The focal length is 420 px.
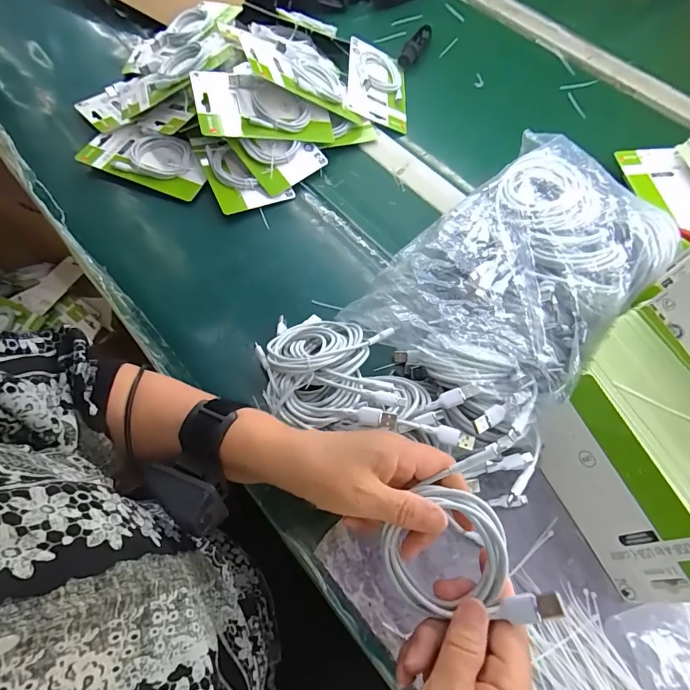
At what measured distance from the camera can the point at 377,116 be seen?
625 millimetres

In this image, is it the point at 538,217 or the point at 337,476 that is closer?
the point at 337,476

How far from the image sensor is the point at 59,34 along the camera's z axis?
0.811 m

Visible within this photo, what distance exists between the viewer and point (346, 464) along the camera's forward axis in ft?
0.874

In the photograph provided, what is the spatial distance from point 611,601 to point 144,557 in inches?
14.91

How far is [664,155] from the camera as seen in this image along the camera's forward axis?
0.582 metres

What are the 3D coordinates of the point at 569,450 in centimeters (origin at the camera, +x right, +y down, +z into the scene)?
(21.0, 9.9, 39.0)

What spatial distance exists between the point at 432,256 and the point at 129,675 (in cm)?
37.7

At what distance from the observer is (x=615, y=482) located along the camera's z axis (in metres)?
0.369

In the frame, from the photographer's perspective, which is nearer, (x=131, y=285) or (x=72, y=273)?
(x=131, y=285)

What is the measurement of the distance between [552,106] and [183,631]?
87.9 centimetres

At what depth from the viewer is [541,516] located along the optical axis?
0.393 m

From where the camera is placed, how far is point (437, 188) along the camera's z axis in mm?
596

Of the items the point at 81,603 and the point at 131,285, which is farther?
the point at 131,285

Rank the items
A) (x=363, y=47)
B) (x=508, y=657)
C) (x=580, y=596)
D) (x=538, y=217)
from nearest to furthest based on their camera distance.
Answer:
(x=508, y=657), (x=580, y=596), (x=538, y=217), (x=363, y=47)

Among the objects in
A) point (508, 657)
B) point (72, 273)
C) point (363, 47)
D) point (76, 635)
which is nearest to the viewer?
point (76, 635)

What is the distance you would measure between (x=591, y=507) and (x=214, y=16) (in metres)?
0.855

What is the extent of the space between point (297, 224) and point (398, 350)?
0.220 metres

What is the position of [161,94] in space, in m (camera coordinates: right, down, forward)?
(-0.252, -0.345, 0.572)

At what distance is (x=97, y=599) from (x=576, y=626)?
360mm

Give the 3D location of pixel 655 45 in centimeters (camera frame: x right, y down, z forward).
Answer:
(76.1, -73.4, 102.1)

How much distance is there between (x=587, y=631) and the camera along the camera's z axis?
1.130 ft

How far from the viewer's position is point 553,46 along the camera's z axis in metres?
0.745
